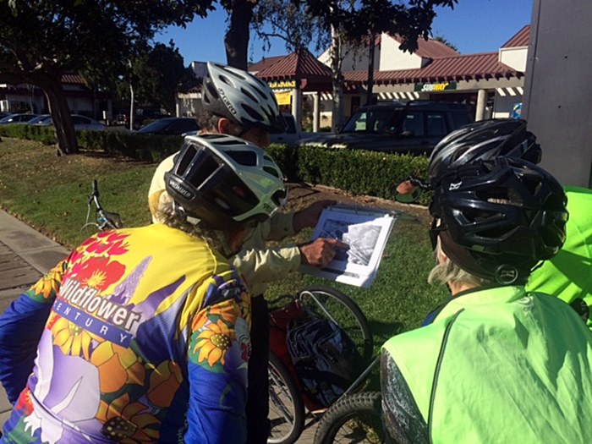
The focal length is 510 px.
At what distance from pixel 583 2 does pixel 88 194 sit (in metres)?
9.20

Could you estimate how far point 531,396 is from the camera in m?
1.12

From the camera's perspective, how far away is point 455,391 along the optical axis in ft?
3.63

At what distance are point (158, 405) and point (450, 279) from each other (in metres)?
0.89

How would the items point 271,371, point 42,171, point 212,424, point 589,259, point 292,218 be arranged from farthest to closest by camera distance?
point 42,171 → point 271,371 → point 292,218 → point 589,259 → point 212,424

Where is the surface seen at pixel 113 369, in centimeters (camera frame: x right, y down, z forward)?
(-45, 36, 125)

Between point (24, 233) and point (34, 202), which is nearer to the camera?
point (24, 233)

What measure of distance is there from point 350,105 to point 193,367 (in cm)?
3519

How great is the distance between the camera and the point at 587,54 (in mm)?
3334

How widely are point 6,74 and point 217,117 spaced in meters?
14.8

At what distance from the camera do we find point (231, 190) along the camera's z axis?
152 centimetres

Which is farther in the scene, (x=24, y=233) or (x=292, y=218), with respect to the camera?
(x=24, y=233)

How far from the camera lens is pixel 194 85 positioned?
44.2m

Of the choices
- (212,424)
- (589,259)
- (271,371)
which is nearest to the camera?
(212,424)

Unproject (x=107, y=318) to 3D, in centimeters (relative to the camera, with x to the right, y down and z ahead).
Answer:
(-47, 24, 128)

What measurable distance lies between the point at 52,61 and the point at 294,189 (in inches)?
425

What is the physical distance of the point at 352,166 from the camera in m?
8.04

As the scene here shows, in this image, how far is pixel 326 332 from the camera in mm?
3109

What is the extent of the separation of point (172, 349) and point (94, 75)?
18.8 meters

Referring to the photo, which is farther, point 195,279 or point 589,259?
point 589,259

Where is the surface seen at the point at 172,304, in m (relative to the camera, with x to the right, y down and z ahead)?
(-0.31, 0.21, 1.27)

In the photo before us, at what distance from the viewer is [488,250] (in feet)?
4.59

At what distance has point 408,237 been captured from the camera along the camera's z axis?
20.3 feet
